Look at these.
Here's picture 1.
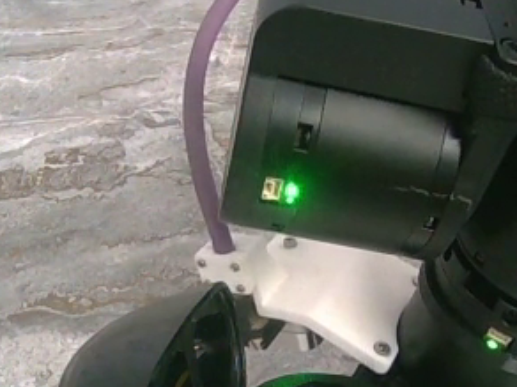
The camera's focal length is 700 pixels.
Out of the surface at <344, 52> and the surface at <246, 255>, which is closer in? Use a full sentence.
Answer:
In this photo, of the surface at <344, 52> and the surface at <246, 255>, the one closer to the camera is the surface at <344, 52>.
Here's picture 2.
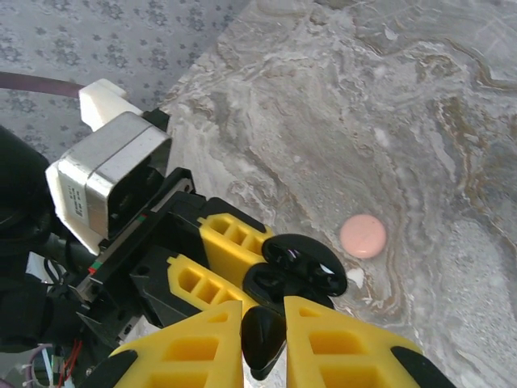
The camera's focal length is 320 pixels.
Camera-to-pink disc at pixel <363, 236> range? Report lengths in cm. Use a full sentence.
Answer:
The photo places the pink disc at pixel <363, 236> at a depth of 34.2 centimeters.
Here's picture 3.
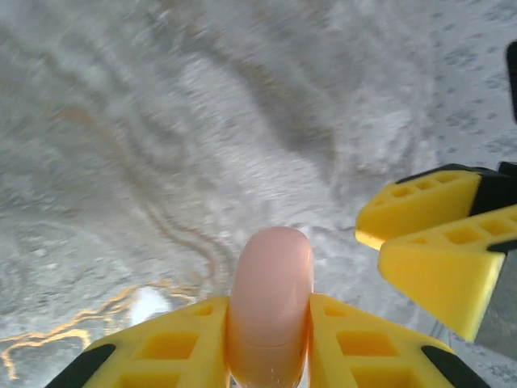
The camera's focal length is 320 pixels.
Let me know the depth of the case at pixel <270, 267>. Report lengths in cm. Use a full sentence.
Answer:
The case at pixel <270, 267> lies at roughly 8.2 centimeters from the camera.
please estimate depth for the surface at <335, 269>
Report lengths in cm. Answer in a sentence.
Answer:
The distance from the camera to the surface at <335, 269> comes out to 29.4 centimeters.
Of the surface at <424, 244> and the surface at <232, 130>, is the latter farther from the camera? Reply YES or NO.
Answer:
YES
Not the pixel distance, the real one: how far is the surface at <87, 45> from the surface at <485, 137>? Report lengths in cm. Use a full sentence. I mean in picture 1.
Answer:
In the real scene, the surface at <87, 45> and the surface at <485, 137> are separated by 43.1 centimeters, point to point.
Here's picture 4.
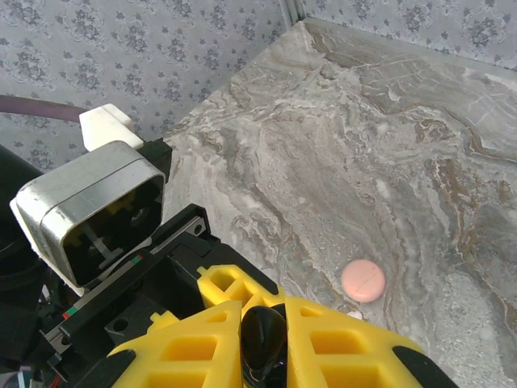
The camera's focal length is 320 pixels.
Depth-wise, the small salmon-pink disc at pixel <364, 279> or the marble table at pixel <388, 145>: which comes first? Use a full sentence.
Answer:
Between the small salmon-pink disc at pixel <364, 279> and the marble table at pixel <388, 145>, the lens is nearest to the small salmon-pink disc.
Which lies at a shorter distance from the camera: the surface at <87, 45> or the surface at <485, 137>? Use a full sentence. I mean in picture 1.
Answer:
Of the surface at <485, 137> and the surface at <87, 45>, the one nearer the lens is the surface at <485, 137>.
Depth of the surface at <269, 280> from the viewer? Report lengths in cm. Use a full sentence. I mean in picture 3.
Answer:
Relative to the camera, the surface at <269, 280> sits at a depth of 7.9 centimeters.
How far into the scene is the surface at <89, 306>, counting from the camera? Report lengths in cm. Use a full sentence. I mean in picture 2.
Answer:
The range from the camera to the surface at <89, 306> is 15.7 centimeters.
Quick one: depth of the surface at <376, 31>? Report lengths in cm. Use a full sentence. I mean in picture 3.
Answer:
Looking through the camera, the surface at <376, 31> is about 36.2 centimeters away.
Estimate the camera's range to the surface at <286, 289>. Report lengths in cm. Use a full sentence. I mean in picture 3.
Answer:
The estimated depth of the surface at <286, 289> from the camera is 7.9 centimeters.
